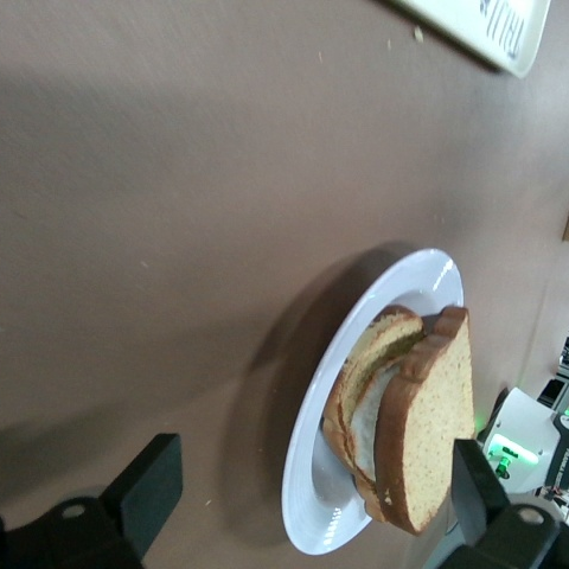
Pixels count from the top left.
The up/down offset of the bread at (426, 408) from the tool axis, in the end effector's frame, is 22 millimetres down.
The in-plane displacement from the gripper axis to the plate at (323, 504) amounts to 5 millimetres to the left and 88 millimetres down.
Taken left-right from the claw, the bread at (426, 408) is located 59 millimetres to the right.
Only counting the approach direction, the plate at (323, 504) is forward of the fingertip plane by 125 millimetres.
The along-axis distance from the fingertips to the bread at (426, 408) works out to 119 millimetres.
